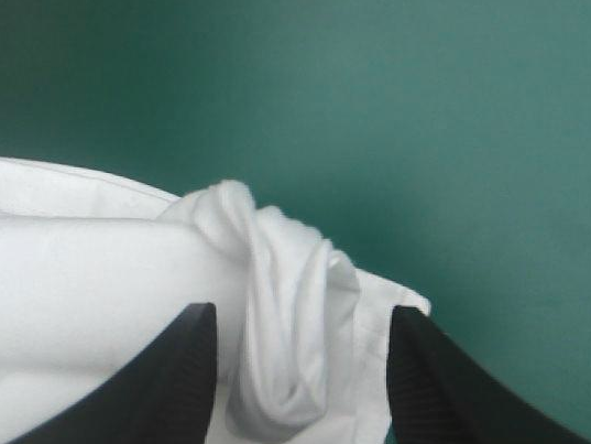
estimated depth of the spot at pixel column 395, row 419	11 cm
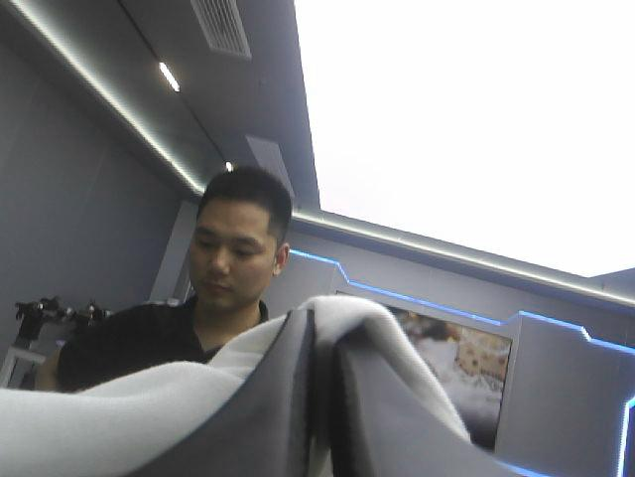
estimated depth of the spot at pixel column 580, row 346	539 cm
